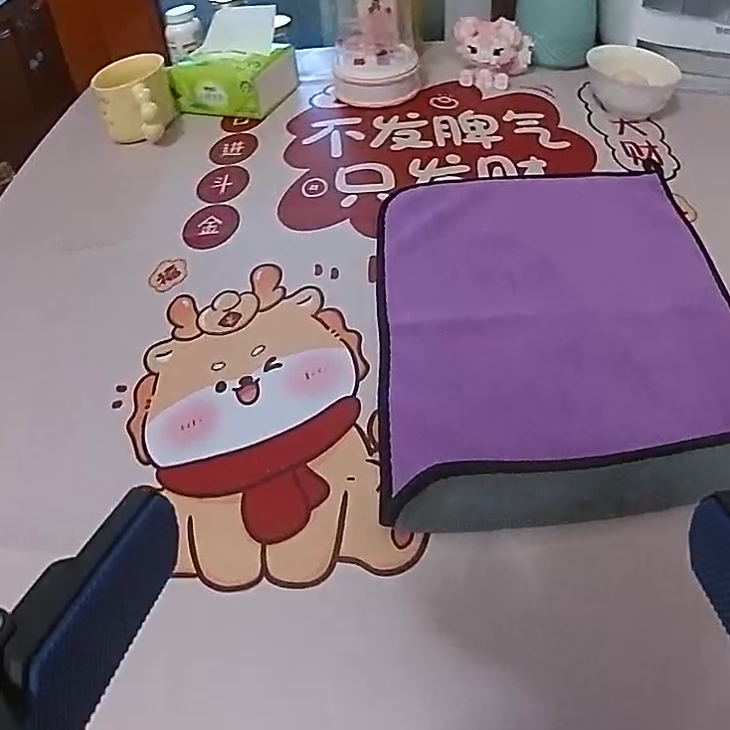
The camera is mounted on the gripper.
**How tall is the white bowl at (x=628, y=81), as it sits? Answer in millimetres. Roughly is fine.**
60

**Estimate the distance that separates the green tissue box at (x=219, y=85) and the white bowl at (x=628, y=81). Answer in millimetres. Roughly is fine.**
463

